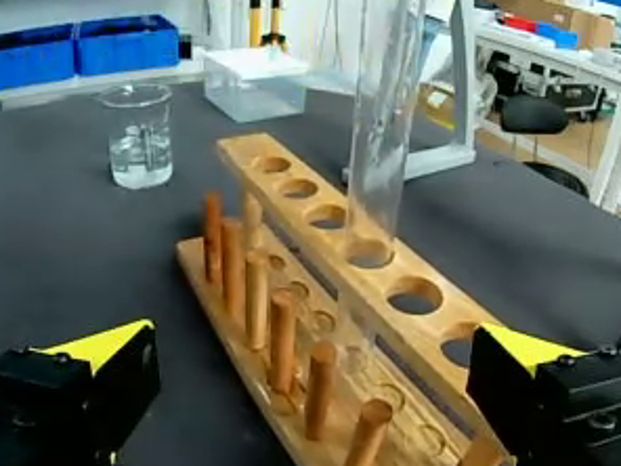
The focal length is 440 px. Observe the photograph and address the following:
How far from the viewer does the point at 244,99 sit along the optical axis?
1.700 feet

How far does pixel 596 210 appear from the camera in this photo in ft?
1.27

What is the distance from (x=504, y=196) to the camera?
40.5 cm

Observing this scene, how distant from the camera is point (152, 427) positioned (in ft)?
0.64

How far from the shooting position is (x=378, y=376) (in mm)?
214

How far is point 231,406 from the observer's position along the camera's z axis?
0.21m

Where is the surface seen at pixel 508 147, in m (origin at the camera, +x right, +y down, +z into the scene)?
(1.223, -0.497, 2.497)

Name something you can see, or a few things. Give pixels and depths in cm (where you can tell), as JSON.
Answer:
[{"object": "test tube", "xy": [382, 103], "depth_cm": 14.2}, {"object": "rack", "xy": [330, 315]}]

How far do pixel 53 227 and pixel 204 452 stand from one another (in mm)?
233

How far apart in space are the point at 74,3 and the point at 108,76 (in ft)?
2.31

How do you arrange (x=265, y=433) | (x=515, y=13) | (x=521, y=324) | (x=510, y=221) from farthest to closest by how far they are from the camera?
(x=515, y=13) → (x=510, y=221) → (x=521, y=324) → (x=265, y=433)

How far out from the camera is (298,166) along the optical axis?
244 mm

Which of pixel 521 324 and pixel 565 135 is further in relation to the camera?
pixel 565 135

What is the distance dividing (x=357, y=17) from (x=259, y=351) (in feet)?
9.07

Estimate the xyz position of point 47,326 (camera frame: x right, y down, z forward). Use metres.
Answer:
(-0.162, 0.063, 0.237)

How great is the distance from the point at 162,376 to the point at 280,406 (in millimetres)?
70

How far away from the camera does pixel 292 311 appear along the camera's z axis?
0.17 metres

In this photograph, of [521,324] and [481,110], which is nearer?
[521,324]
